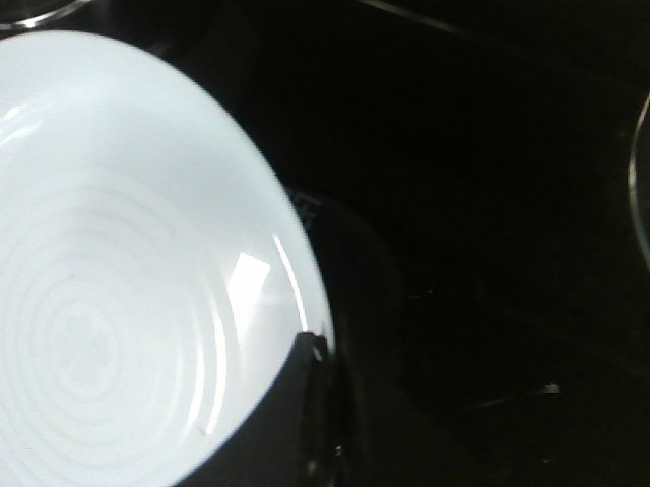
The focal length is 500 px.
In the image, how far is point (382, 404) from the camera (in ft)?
0.268

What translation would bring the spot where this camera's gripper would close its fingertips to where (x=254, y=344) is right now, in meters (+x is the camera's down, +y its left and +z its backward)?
(0.001, 0.023, -0.029)

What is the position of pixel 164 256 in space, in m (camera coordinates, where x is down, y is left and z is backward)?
(0.007, 0.051, -0.153)

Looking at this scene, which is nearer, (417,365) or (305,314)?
(305,314)

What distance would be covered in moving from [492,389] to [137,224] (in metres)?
0.142

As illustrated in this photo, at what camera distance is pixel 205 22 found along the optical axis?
252 millimetres

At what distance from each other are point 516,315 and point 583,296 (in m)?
0.025

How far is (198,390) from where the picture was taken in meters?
0.151

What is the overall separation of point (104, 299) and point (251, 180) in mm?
63

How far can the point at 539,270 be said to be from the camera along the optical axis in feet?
0.640

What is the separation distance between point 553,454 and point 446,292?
6.9cm

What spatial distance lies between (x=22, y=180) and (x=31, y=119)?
20mm

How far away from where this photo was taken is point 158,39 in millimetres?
258

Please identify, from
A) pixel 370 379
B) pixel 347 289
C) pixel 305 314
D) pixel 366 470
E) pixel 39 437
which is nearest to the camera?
pixel 366 470

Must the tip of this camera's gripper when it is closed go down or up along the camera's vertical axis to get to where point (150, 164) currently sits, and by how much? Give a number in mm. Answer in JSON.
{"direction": "up", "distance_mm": 53}

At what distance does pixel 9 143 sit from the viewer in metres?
0.161

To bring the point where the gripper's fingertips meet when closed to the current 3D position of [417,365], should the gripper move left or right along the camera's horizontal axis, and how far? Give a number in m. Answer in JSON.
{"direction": "right", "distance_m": 0.035}

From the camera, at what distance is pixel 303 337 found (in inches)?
4.27

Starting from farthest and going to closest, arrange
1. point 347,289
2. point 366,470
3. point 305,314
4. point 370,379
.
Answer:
1. point 347,289
2. point 305,314
3. point 370,379
4. point 366,470

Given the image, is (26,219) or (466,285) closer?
(26,219)

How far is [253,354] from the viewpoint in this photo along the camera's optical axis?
14.6 cm

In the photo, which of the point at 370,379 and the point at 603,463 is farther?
the point at 603,463

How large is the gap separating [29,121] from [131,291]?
0.063 metres

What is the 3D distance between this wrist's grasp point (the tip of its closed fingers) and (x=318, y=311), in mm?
17

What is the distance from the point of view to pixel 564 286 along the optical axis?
192mm

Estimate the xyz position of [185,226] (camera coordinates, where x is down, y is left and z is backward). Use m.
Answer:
(-0.002, 0.044, -0.151)

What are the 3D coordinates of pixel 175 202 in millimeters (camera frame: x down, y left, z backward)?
(-9, 47, -151)
